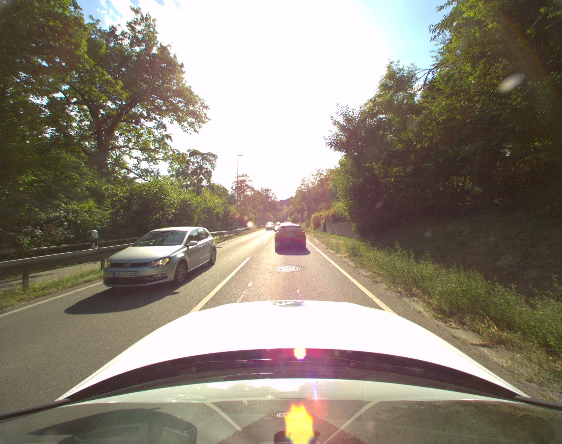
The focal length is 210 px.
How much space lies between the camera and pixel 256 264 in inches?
304

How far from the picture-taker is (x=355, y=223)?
1259 centimetres

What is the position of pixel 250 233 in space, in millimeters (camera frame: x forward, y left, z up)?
(29613, 4922, -1811)

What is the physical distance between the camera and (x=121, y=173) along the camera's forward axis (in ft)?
71.0

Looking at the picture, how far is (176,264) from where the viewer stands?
721 centimetres

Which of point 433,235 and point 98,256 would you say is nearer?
point 98,256

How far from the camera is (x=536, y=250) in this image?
444 cm

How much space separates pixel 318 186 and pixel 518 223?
45005 mm

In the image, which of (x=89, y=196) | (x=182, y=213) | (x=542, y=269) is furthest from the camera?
(x=182, y=213)

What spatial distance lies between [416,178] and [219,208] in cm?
2570

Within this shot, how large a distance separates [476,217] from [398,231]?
2.79 m

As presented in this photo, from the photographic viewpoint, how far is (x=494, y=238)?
559cm

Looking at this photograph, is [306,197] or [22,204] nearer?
[22,204]

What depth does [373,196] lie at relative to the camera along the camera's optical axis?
11.5 meters

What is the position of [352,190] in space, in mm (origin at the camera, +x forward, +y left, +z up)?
(12464, -3993, 1787)

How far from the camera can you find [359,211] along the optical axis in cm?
1188

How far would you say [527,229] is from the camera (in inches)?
203

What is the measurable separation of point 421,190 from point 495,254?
5118mm

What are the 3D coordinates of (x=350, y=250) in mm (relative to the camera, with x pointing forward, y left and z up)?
(9271, -2870, -1287)

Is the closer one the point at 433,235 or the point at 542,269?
the point at 542,269

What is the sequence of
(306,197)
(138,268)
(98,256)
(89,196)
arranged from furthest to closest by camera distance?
1. (306,197)
2. (89,196)
3. (138,268)
4. (98,256)

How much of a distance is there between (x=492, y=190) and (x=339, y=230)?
40.4ft

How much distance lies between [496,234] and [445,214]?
424 centimetres
